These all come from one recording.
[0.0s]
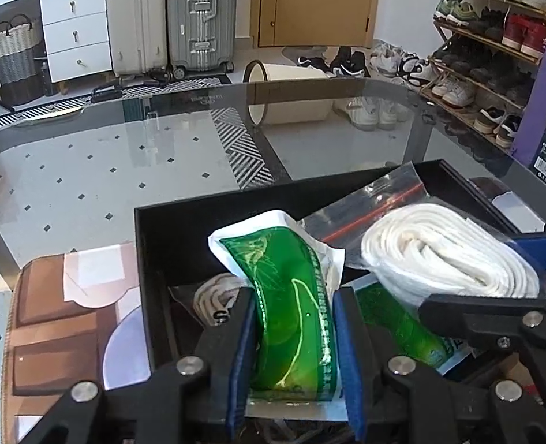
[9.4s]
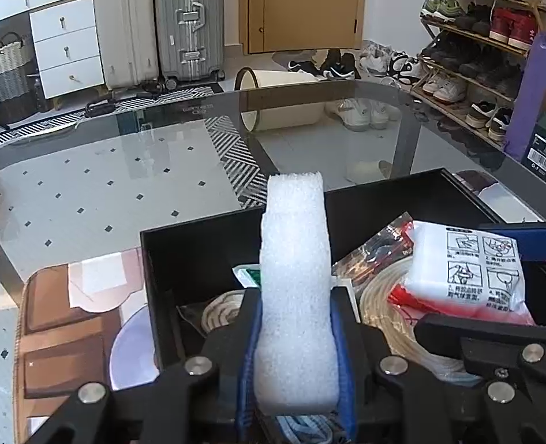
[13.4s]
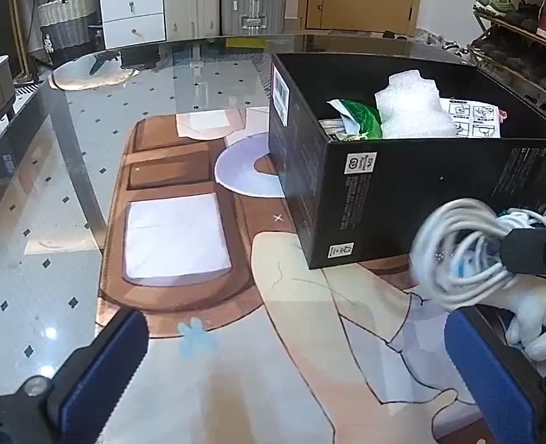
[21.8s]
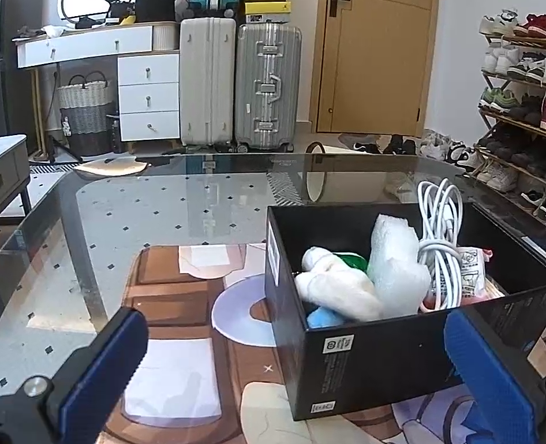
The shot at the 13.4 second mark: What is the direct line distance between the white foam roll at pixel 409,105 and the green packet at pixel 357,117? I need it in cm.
4.6 cm or so.

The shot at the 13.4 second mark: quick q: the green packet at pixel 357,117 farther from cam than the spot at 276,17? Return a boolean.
False

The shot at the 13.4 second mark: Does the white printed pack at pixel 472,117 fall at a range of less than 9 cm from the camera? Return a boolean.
False

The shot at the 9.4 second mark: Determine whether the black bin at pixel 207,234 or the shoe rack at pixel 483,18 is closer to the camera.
The black bin, by the look of it.

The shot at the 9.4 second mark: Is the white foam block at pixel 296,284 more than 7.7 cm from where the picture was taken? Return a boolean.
True

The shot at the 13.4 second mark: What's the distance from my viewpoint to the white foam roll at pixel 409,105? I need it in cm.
I'd estimate 17.9 cm.

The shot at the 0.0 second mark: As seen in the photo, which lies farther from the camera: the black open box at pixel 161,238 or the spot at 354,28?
The spot at 354,28, I'd say.

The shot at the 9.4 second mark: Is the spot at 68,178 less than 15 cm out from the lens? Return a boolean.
False

